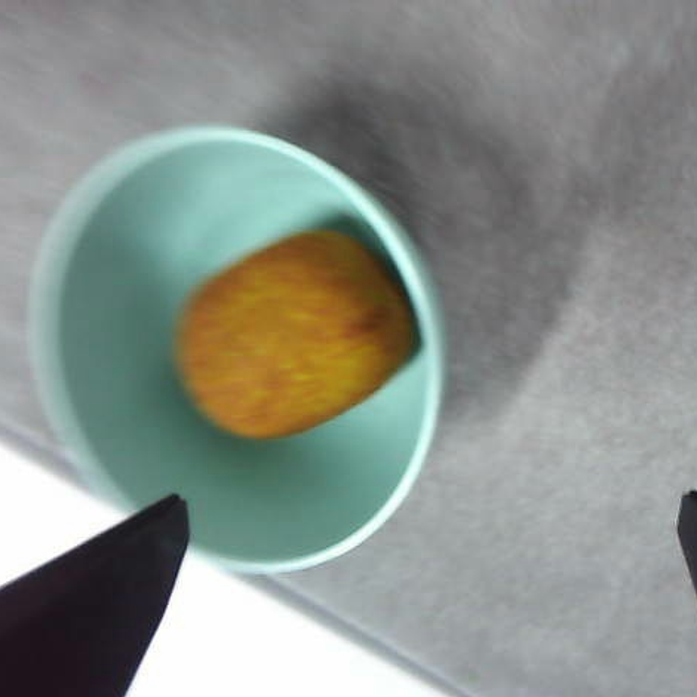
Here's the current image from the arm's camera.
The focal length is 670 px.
how far is the mint-green bowl at (186,200) from the orange-brown fruit at (300,329) in real life
In cm, please.
Answer: Approximately 5.5 centimeters
How wide is the orange-brown fruit, for grasping purposes, in cm?
Answer: Approximately 7.0 centimeters
How far away does the orange-brown fruit sit from the point where this was shot, in cm?
Answer: Approximately 18.6 centimeters
how far away is the mint-green bowl from the camera in this shot
In cm, please.
Answer: Approximately 19.9 centimeters
